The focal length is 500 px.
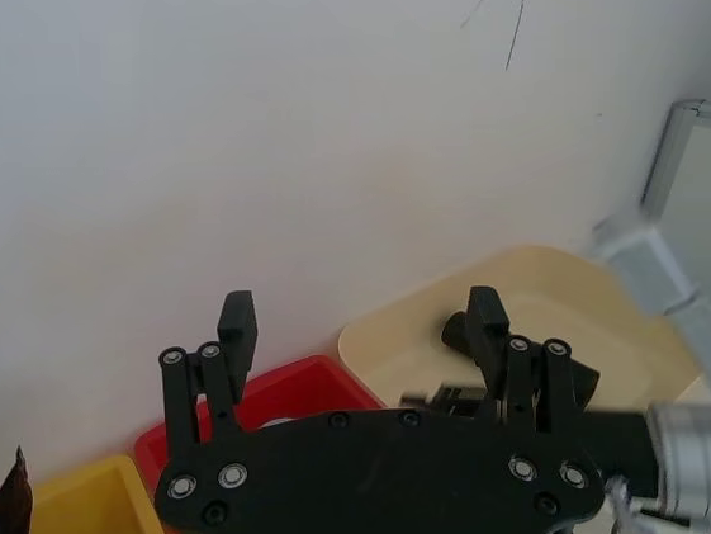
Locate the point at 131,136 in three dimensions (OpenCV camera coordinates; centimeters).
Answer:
(-13.8, -8.0, 30.2)

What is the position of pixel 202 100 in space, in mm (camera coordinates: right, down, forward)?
(-100, -108, 320)

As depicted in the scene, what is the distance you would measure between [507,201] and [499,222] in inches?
1.16

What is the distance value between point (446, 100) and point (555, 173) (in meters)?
0.274

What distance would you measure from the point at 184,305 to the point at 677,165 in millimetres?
876

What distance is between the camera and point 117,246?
1.078 ft

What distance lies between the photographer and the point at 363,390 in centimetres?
44.9

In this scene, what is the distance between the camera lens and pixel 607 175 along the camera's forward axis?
78.7 cm

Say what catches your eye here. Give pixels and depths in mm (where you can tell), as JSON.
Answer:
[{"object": "beige tray", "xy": [538, 294], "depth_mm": 685}, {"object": "black roll", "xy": [460, 329]}]

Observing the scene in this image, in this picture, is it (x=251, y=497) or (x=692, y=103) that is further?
(x=692, y=103)

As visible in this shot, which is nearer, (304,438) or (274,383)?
(304,438)

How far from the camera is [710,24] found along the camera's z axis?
78.9 cm

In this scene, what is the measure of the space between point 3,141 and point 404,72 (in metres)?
0.297

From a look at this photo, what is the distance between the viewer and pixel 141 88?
29.3cm

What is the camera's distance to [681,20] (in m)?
0.713

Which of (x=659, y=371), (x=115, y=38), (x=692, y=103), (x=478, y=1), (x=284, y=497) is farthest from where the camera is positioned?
(x=692, y=103)

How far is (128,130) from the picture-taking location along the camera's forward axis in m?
0.299

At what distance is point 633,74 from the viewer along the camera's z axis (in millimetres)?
688
